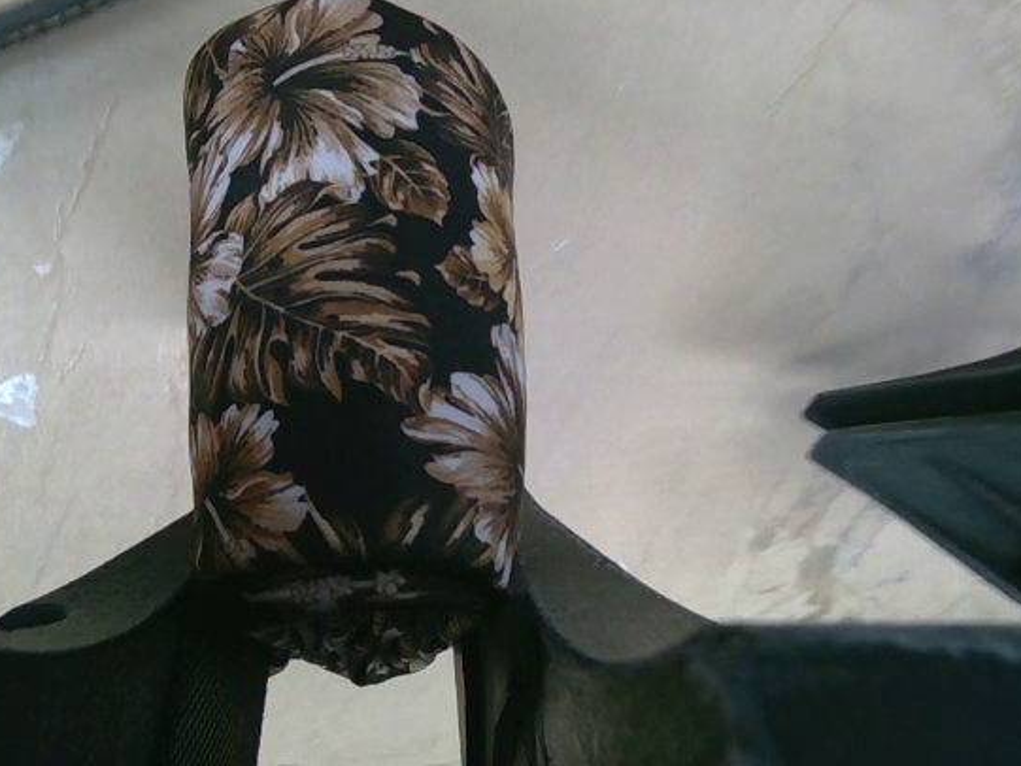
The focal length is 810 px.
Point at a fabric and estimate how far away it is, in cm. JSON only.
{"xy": [355, 314], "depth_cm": 8.0}
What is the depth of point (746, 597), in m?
0.39
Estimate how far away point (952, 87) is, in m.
0.34
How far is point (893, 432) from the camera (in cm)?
27.5
